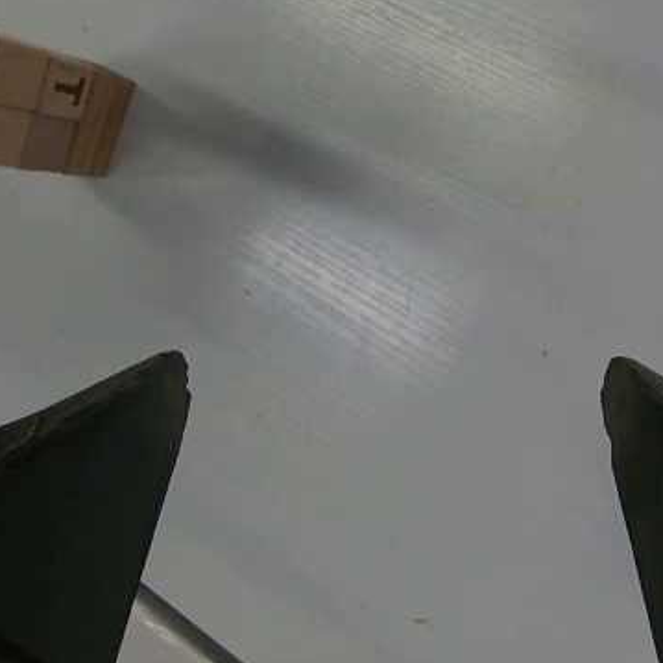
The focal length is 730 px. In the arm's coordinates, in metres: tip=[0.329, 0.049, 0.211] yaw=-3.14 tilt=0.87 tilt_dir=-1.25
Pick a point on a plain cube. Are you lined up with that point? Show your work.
Plain cube: pixel (17, 72)
Spot straight below the gripper: (560, 296)
Offset right in the picture ≈ -0.242 m
Offset up in the picture ≈ 0.103 m
Picture right, in the arm's axes = (cos(yaw), sin(yaw)) = (cos(-3.14), sin(-3.14)) = (-1.000, -0.002)
Picture up, in the arm's axes = (-sin(yaw), cos(yaw)) = (0.002, -1.000)
Move = offset right · picture right + offset up · picture up = -0.242 · (-1.000, -0.002) + 0.103 · (0.002, -1.000) = (0.242, -0.103) m
Goal = tip + move = (0.329, 0.049) + (0.242, -0.103) = (0.571, -0.054) m
Length of the move = √(0.242² + (-0.103)²) = 0.263 m
Lined up (within 0.02 m)? 0.263 ≥ 0.02, so no
